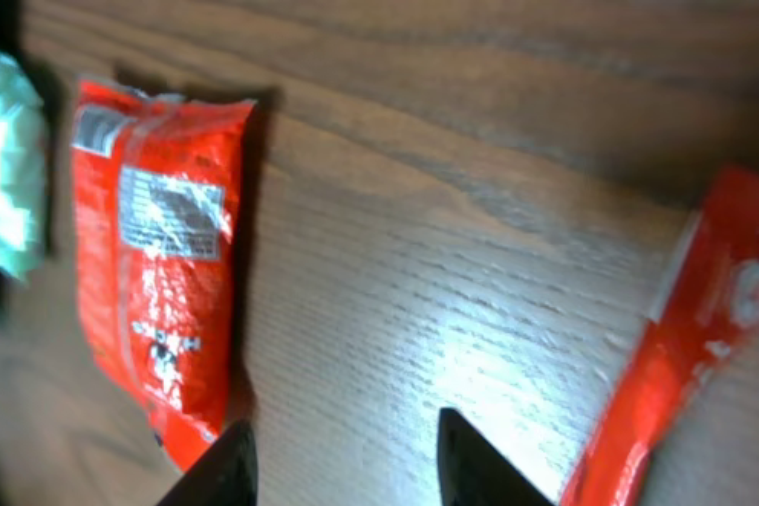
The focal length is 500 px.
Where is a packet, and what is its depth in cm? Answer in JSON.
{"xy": [6, 123], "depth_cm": 25.6}
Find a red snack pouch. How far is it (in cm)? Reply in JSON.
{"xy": [156, 145], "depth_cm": 18.6}
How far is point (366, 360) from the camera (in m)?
0.18
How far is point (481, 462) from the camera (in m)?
0.07
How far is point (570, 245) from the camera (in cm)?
13.5
